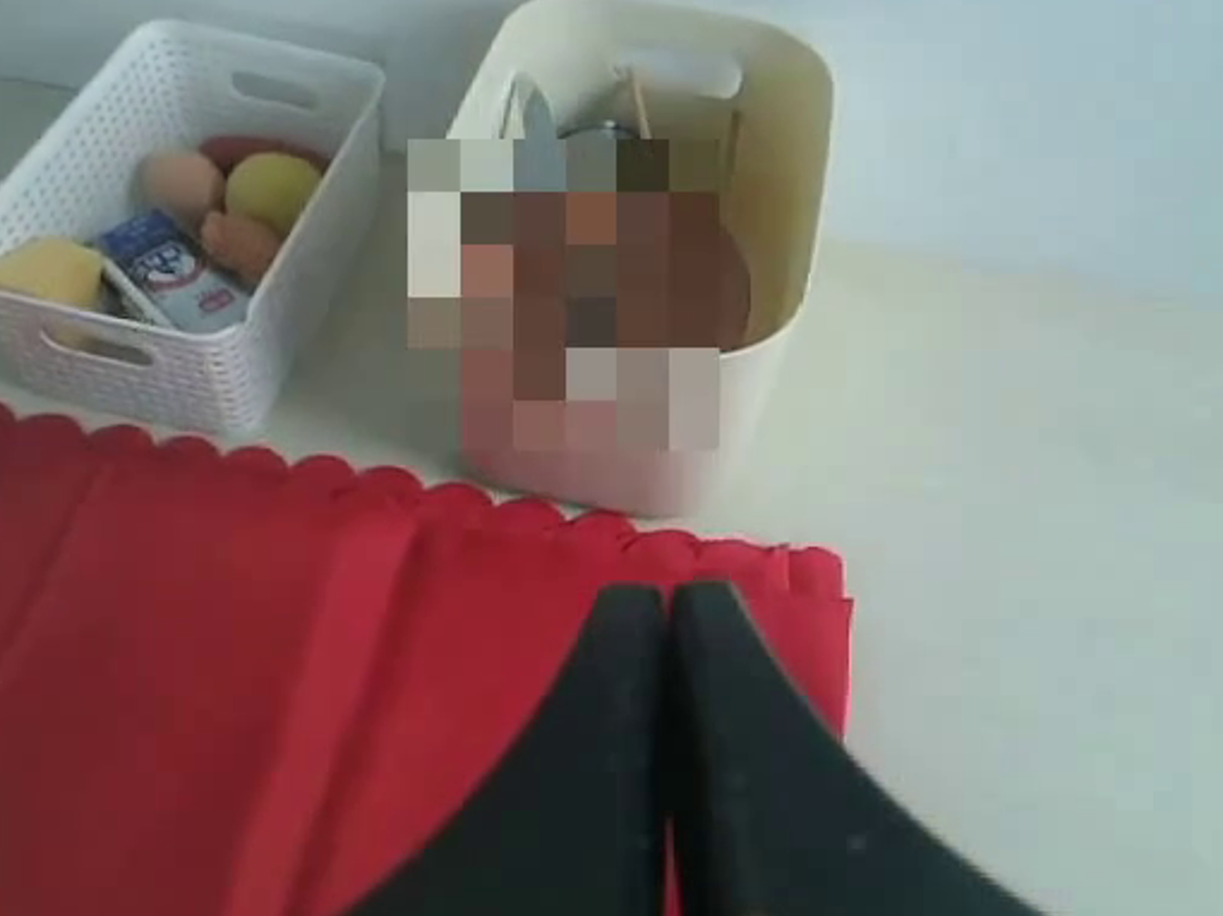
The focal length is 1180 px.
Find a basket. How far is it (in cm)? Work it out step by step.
Pixel: (183, 82)
Opposite edges: (65, 399), (275, 41)
Apparent size = sqrt((275 - 65)^2 + (399 - 41)^2) = 415 px
Real size ≈ 23.0 cm
Distance = focal length * real size / apparent size = 1180 * 23.0 / 415 = 65.4 cm
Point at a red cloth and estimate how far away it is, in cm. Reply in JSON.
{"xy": [200, 687], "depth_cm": 52.1}
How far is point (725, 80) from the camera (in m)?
0.664
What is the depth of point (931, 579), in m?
0.589
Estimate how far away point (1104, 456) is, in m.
0.648
